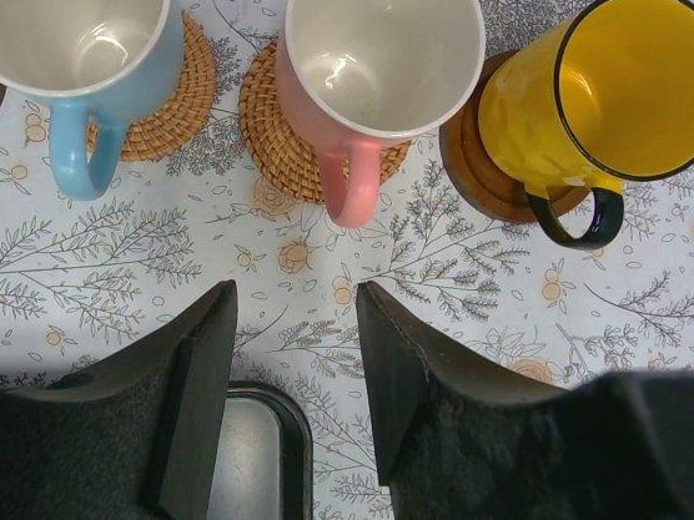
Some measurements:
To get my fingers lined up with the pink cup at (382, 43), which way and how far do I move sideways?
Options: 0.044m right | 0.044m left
0.044m right
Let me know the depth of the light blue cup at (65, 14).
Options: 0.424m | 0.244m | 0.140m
0.244m
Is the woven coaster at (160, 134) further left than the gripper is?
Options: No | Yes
Yes
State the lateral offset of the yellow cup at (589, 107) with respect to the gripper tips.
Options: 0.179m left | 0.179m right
0.179m right
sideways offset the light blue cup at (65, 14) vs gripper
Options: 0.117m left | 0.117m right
0.117m left
